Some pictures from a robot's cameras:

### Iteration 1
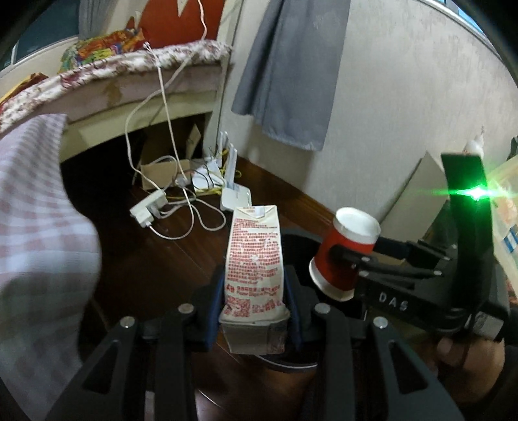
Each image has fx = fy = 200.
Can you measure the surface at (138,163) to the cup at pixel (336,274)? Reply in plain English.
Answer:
About 75.4 centimetres.
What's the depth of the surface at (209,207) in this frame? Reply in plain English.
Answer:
That's 70.2 centimetres.

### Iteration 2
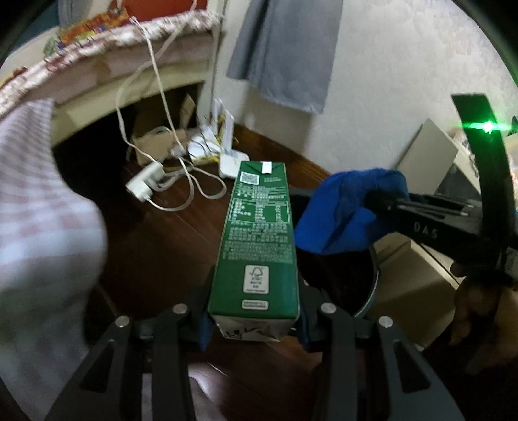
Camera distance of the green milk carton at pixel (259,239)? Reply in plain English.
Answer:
Estimated at 10.4 centimetres.
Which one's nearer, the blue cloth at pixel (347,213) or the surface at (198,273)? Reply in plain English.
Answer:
the blue cloth at pixel (347,213)
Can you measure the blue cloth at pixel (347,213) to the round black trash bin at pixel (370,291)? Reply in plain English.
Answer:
Estimated: 14.2 centimetres.
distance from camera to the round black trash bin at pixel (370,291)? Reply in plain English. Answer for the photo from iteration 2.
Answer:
The camera is 24.2 centimetres from the round black trash bin at pixel (370,291).

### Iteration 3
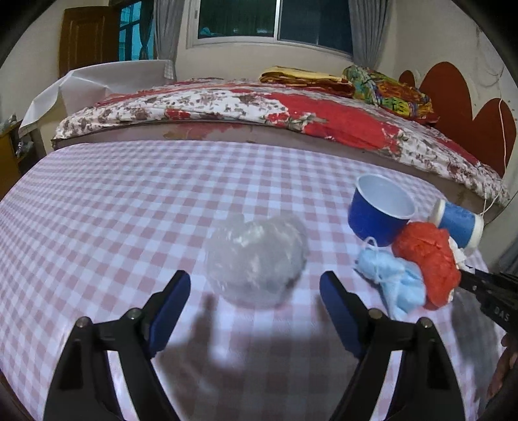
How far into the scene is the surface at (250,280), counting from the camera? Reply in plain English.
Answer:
The camera is 12.5 centimetres from the surface at (250,280).
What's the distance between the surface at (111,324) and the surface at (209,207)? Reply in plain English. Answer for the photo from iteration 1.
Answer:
Best guess: 50.4 centimetres.
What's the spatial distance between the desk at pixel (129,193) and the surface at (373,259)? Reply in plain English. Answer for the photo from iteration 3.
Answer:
It's about 30.8 centimetres.

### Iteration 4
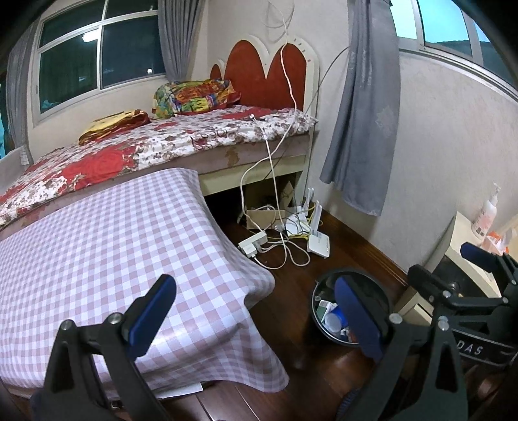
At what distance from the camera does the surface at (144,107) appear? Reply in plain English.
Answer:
Around 164.9 centimetres.
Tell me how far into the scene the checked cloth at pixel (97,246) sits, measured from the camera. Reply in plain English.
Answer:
Close to 30.8 centimetres.
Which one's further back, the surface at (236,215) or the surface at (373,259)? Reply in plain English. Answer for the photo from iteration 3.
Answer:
That's the surface at (236,215).
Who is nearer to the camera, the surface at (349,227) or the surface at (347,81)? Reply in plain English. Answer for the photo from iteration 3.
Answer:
the surface at (349,227)
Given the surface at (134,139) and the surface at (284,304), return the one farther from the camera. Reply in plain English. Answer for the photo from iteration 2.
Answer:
The surface at (134,139) lies farther out.
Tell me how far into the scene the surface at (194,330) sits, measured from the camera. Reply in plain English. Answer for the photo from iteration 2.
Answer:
The depth is 6.8 centimetres.
